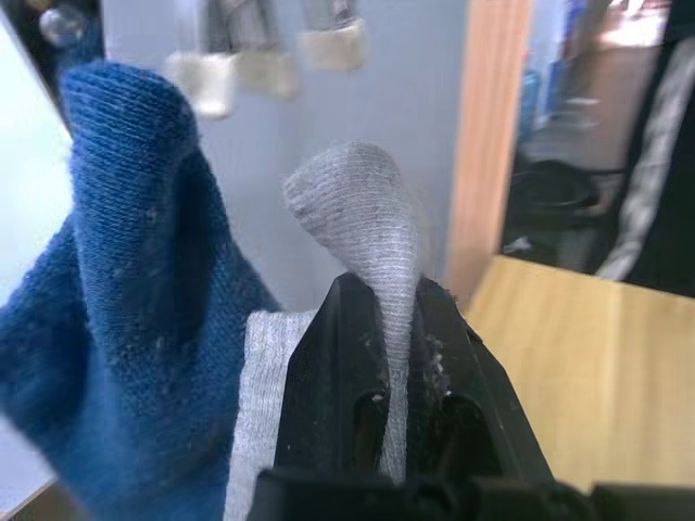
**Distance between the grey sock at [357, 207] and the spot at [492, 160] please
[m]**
0.395

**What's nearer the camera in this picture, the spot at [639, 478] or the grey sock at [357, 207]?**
grey sock at [357, 207]

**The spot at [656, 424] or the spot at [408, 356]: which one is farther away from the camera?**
spot at [656, 424]

